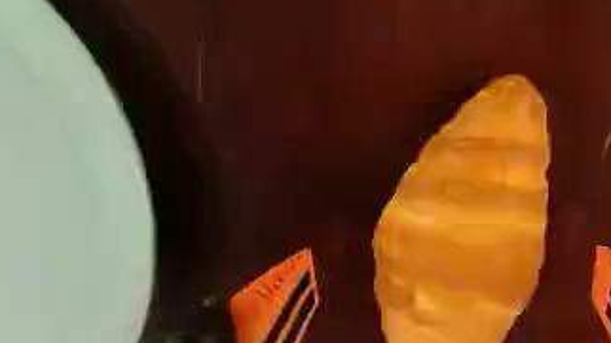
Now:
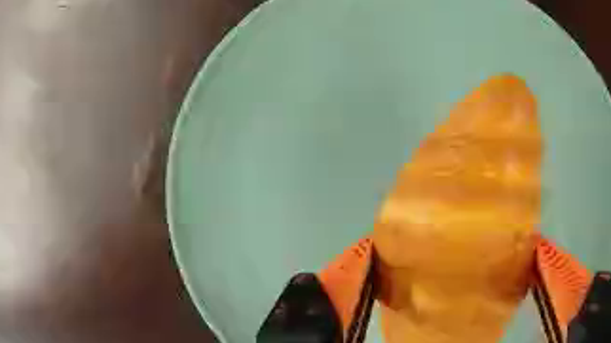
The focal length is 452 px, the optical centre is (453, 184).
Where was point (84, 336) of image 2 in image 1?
out of view
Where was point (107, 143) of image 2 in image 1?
out of view
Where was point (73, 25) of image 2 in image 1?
out of view
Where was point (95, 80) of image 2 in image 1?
out of view
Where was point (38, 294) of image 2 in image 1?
out of view
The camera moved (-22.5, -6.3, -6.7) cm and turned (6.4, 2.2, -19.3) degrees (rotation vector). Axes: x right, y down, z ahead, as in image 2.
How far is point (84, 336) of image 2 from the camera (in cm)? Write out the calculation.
Match in image 1: out of view, so can't triangulate
Depth by eye ≈ 27.4 cm
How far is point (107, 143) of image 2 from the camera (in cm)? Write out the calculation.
Match in image 1: out of view, so can't triangulate
Depth by eye ≈ 26.4 cm
